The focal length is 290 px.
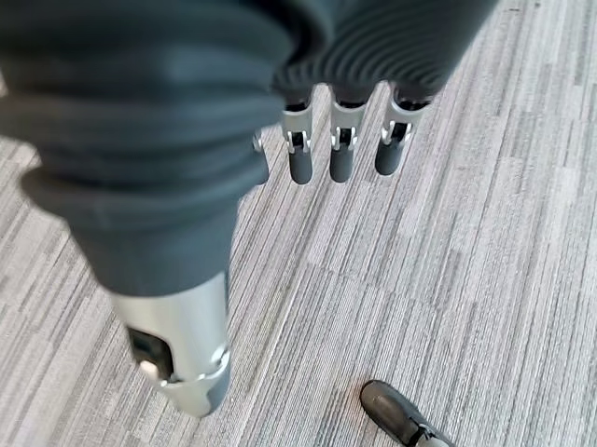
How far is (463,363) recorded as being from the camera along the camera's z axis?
536 millimetres

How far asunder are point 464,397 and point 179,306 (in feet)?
2.060

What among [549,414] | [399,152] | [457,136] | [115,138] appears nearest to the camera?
[115,138]

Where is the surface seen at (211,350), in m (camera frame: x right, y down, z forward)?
(-0.019, 0.029, 0.077)

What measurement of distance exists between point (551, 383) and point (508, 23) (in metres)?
0.853

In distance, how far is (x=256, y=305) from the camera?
2.046 ft

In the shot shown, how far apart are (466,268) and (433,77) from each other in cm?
61.8

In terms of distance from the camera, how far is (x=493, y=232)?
1.950 ft

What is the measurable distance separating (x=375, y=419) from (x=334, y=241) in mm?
340

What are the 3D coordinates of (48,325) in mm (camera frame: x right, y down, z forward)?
(-595, 220, 738)

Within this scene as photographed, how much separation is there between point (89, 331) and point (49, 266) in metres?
0.240

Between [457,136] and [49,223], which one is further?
[49,223]

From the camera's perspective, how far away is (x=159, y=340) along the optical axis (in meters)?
0.070

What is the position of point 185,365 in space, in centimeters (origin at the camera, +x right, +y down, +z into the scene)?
(-2.6, 3.3, 7.6)

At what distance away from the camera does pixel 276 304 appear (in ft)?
2.029

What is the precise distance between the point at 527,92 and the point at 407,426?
76.8 centimetres

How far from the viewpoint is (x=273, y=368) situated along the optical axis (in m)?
0.585

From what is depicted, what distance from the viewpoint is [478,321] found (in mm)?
552

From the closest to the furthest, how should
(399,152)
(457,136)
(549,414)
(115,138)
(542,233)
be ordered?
(115,138) < (399,152) < (549,414) < (542,233) < (457,136)

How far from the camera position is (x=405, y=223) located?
2.059ft

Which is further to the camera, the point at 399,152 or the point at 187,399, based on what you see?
the point at 399,152

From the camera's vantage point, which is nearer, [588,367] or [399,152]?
[399,152]

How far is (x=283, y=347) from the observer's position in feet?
1.945
